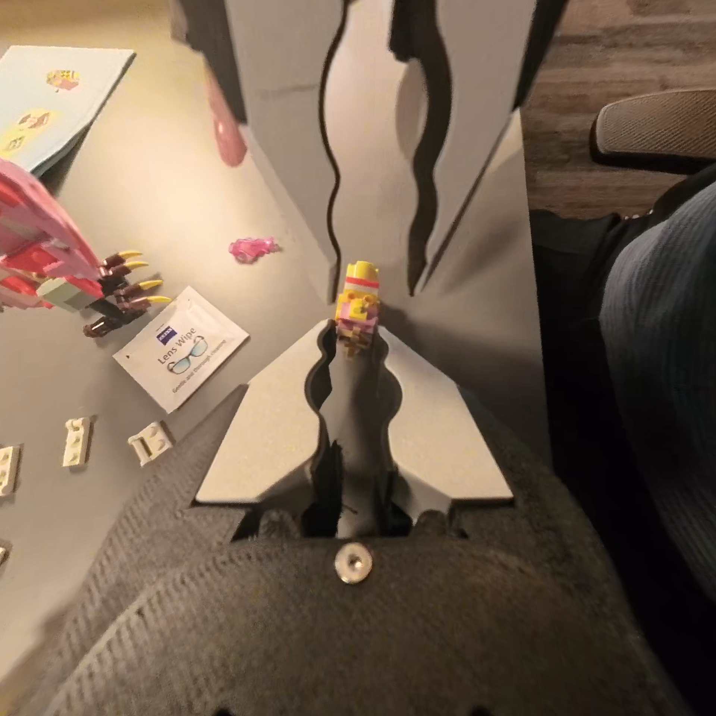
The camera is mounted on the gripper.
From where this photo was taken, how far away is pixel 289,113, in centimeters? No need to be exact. 8
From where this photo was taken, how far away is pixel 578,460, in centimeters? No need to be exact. 19
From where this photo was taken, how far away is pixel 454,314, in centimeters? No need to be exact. 16
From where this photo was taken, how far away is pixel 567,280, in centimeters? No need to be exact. 24
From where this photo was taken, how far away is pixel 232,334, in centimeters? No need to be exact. 16
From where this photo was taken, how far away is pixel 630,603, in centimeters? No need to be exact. 17
